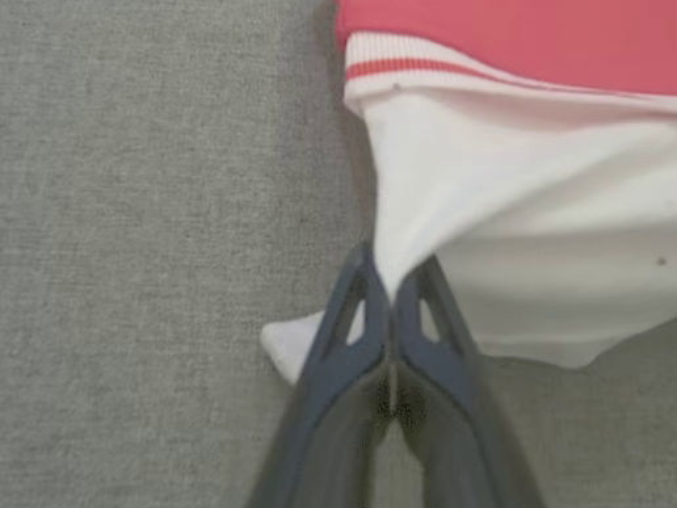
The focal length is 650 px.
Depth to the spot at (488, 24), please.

Approximately 17.8 centimeters.

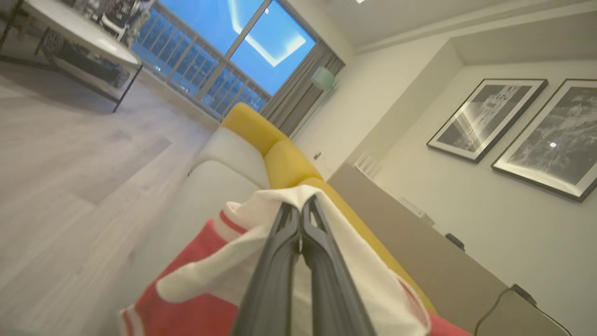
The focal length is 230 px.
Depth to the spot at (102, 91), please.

Approximately 161.7 centimeters.

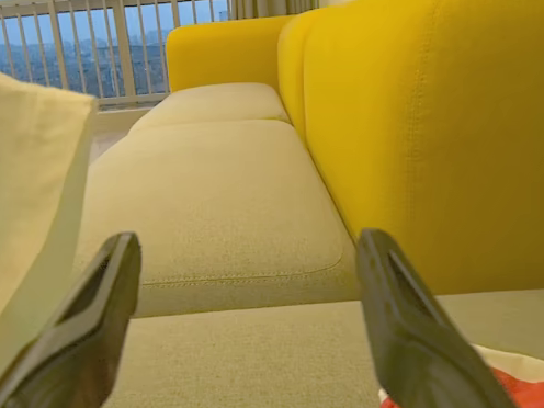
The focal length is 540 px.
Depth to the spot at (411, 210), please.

Approximately 58.9 centimeters.

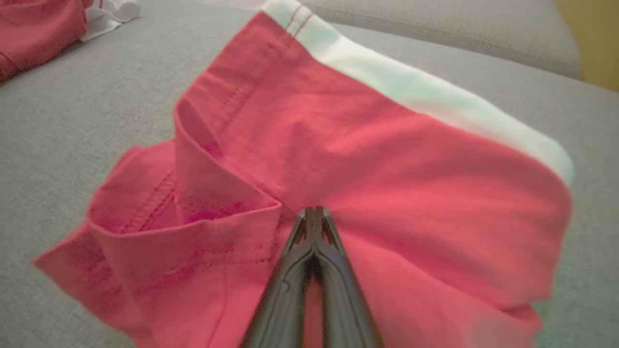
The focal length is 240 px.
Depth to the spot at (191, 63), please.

Approximately 21.4 centimeters.

